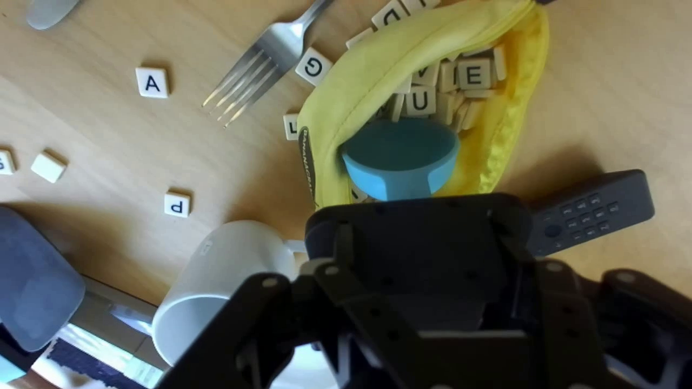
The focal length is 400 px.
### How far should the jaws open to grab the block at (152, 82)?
approximately 0.020m

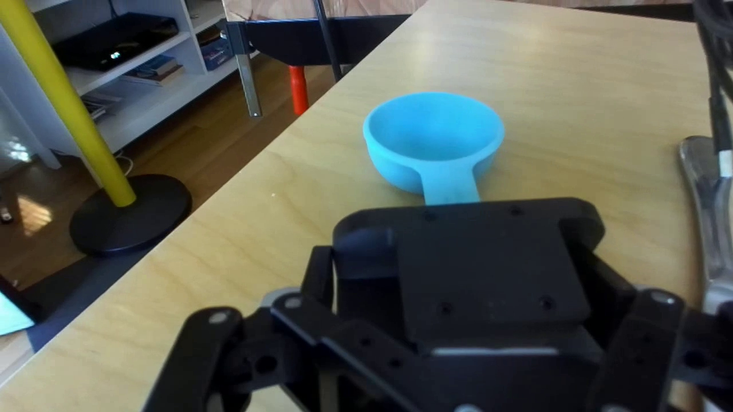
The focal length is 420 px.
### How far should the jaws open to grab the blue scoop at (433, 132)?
approximately 0.066m

